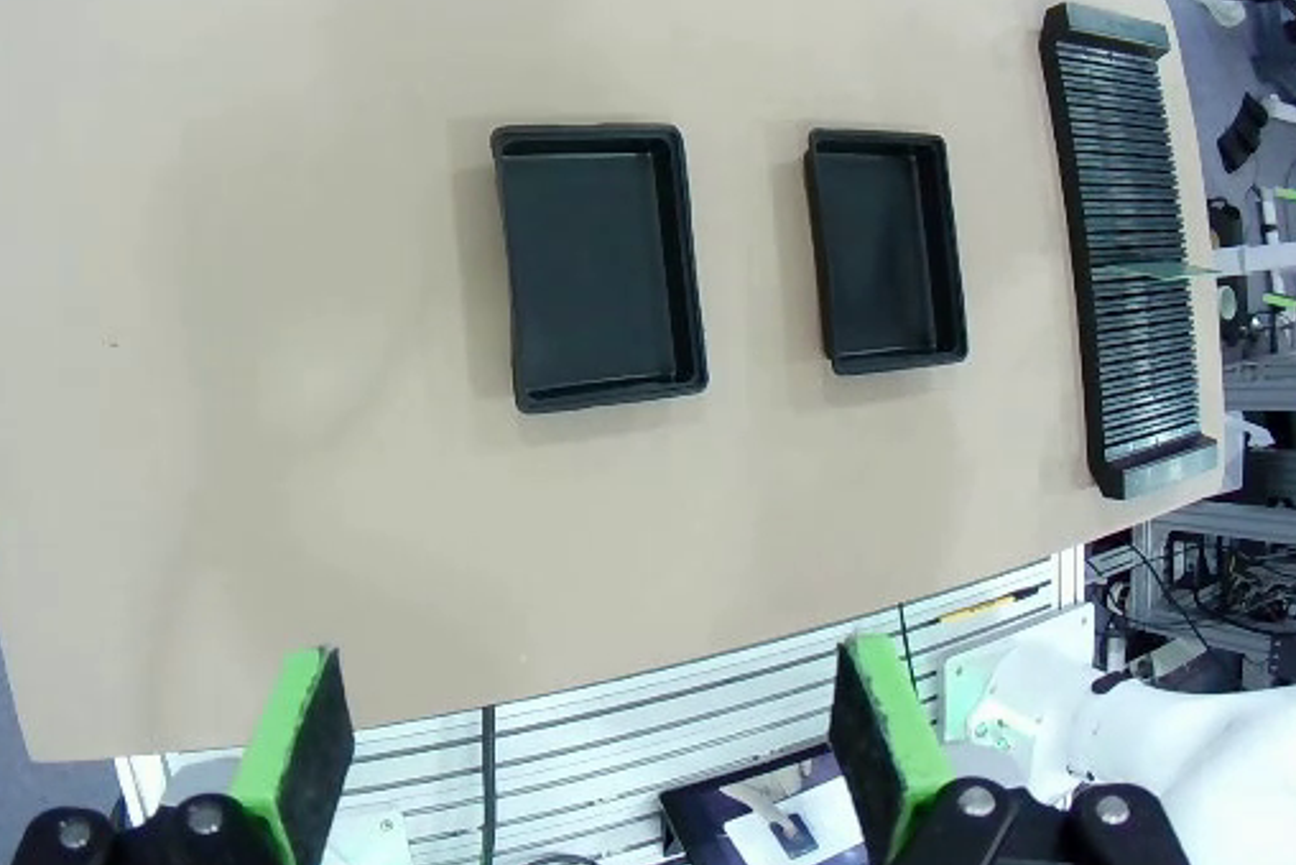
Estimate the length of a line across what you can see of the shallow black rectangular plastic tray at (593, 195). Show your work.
Real size ≈ 12.9 cm
Edges: (508, 271), (691, 255)
Size in the image = sqrt((691 - 508)^2 + (271 - 255)^2) = 184 px
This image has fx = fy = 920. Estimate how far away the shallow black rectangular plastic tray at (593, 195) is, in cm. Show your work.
Distance = focal length * real size / size in the image = 920 * 12.9 / 184 = 64.5 cm
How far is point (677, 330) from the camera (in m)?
0.652
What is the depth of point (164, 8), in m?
0.538
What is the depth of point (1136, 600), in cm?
192.0
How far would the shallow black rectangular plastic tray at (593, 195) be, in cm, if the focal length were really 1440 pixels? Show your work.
Distance = focal length * real size / size in the image = 1440 * 12.9 / 184 = 101.0 cm
